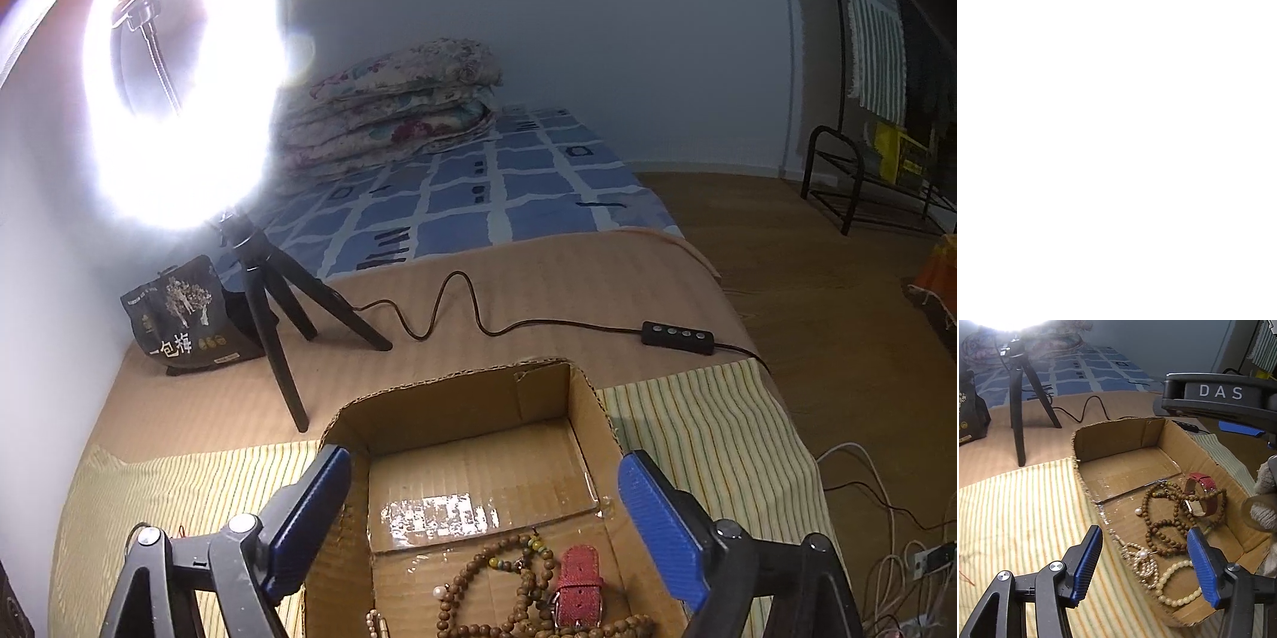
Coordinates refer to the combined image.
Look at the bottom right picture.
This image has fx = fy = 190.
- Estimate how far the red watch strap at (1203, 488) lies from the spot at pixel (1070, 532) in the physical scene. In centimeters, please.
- roughly 16.7cm
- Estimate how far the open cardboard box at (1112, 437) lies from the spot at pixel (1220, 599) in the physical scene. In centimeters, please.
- roughly 25.7cm
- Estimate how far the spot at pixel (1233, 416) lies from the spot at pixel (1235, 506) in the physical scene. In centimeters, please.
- roughly 19.4cm
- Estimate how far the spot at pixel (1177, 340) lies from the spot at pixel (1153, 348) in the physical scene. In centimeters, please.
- roughly 24.6cm
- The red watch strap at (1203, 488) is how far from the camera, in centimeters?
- roughly 20.4cm
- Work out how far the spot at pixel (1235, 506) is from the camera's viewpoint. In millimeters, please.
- roughly 217mm
